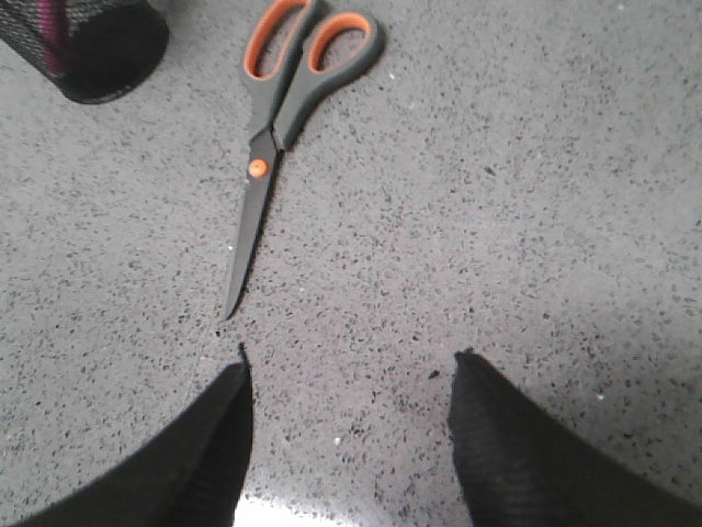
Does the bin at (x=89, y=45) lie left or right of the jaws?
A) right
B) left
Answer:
B) left
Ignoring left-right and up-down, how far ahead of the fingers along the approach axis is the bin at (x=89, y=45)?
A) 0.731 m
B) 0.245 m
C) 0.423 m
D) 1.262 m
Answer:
B) 0.245 m
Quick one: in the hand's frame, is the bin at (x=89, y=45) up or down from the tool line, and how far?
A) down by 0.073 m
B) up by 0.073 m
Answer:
B) up by 0.073 m
